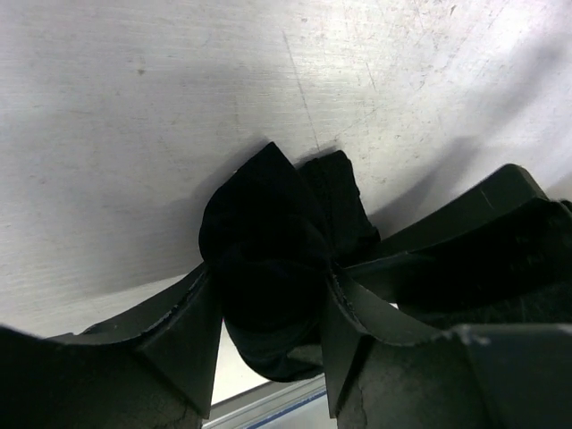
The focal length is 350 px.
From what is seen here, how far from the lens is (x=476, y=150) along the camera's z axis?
194 mm

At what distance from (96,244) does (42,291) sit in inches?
1.02

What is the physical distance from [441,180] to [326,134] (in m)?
0.098

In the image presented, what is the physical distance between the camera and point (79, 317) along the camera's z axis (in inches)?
5.31

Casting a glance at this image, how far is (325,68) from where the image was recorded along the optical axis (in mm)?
113

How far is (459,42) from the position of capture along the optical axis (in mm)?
133

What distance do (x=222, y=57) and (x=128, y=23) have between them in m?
0.025

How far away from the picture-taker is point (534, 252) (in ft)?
0.495

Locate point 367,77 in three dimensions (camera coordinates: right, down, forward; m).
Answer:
(0.030, -0.050, 0.123)

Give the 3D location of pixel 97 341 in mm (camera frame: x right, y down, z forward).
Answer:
(-32, 21, 59)

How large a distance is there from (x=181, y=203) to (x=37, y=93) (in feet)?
0.171

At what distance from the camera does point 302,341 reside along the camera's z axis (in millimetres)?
151

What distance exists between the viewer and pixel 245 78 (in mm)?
102

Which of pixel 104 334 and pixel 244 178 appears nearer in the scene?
pixel 104 334

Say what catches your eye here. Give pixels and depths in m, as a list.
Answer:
- black fabric (268,241): 0.128 m

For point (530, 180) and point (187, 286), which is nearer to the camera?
point (187, 286)

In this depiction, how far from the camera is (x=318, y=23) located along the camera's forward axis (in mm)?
102

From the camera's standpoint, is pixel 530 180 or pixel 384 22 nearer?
pixel 384 22
